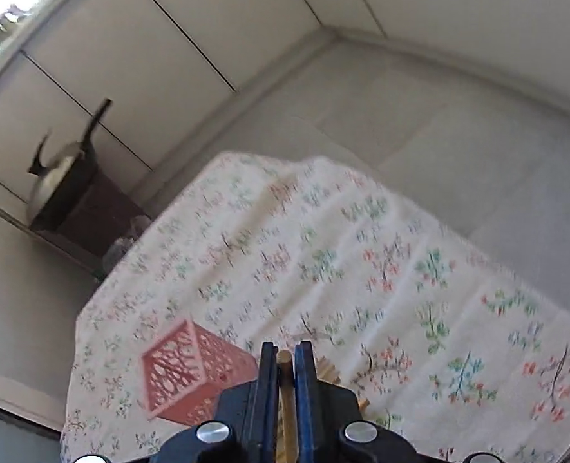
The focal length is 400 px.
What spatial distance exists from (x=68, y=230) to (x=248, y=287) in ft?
2.735

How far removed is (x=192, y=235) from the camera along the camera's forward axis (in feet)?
1.983

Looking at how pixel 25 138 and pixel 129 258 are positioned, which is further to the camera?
pixel 25 138

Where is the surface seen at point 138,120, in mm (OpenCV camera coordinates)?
(-493, -379, 1242)

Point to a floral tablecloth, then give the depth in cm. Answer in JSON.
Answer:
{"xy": [359, 270], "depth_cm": 39.8}

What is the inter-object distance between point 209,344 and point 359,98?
903 mm

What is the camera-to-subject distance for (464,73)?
880 mm

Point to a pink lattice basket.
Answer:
[191,377]

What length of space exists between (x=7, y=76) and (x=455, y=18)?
4.114 feet

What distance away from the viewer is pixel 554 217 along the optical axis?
0.555m

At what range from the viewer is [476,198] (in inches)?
26.43

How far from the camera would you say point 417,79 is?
96.9 cm

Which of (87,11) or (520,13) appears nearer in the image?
(520,13)

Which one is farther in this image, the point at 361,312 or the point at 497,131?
the point at 497,131

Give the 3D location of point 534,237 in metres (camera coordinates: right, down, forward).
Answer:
(0.410, 0.003, 0.560)

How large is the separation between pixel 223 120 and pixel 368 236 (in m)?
1.090

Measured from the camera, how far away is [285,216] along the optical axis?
516 mm

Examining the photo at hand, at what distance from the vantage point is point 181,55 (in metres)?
1.188

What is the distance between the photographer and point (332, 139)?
101.7 centimetres
